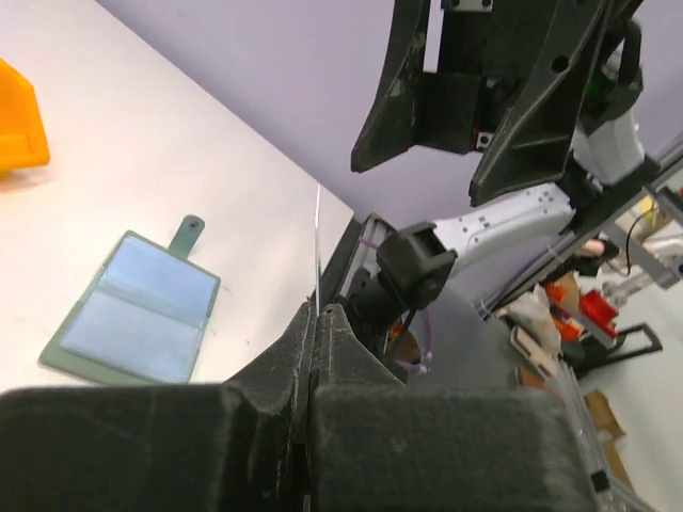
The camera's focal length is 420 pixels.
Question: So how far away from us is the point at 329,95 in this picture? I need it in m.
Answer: Its depth is about 0.743 meters.

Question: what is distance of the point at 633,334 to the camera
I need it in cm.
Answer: The depth is 181.5 centimeters.

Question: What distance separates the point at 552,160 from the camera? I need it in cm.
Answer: Estimated at 23.6 centimeters.

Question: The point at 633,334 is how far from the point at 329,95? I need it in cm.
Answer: My estimate is 179.2 centimeters.

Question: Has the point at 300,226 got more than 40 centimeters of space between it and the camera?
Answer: yes

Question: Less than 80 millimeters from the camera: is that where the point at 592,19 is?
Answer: no

